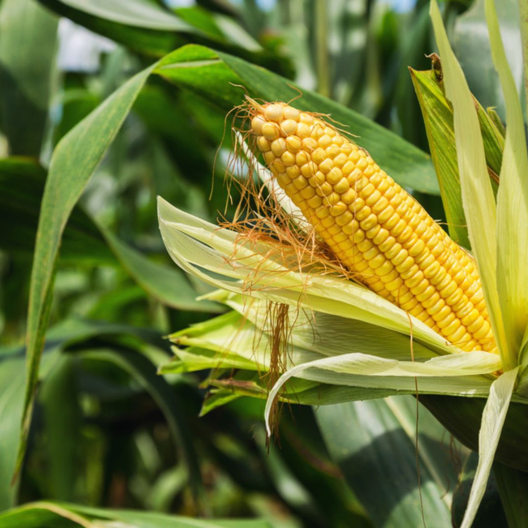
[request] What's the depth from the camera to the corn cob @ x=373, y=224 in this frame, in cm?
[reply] 39.0 cm or so.
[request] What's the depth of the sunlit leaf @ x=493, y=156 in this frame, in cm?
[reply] 39.7 cm or so.
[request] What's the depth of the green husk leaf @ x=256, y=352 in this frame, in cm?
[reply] 44.2 cm or so.
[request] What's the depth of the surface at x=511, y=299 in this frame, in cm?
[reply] 37.5 cm or so.
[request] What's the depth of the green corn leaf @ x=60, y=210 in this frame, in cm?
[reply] 43.7 cm or so.
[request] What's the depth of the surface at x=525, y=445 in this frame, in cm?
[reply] 38.1 cm or so.
